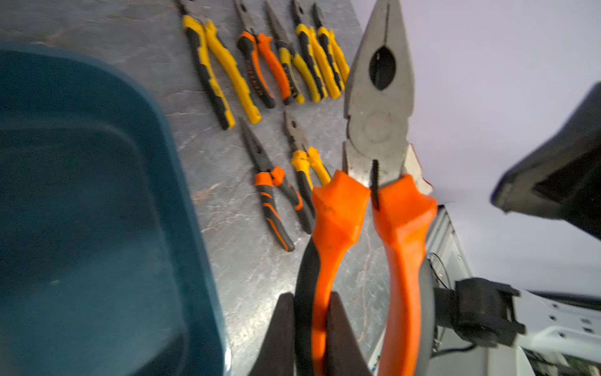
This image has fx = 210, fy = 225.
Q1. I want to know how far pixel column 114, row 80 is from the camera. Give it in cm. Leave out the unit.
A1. 14.8

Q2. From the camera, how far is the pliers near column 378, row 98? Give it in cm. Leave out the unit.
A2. 8.1

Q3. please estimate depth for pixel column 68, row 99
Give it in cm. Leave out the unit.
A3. 15.6

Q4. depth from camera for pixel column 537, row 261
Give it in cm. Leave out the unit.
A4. 53.9

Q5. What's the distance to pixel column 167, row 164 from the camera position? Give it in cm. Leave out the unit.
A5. 16.1

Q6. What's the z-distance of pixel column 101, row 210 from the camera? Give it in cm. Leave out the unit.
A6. 16.8

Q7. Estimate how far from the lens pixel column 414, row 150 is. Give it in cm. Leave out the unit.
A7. 55.1

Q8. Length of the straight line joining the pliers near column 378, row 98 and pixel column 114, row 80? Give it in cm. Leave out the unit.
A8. 17.9

